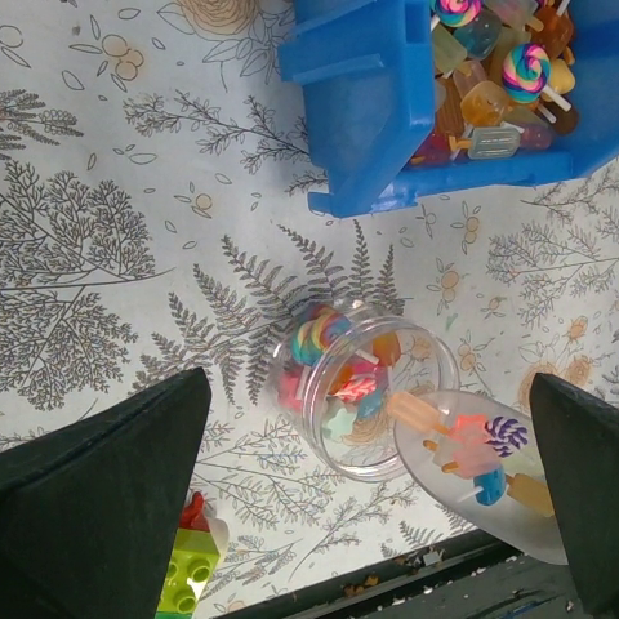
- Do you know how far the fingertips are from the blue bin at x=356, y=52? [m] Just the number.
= 0.11
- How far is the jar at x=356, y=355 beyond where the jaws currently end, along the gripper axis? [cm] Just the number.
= 8
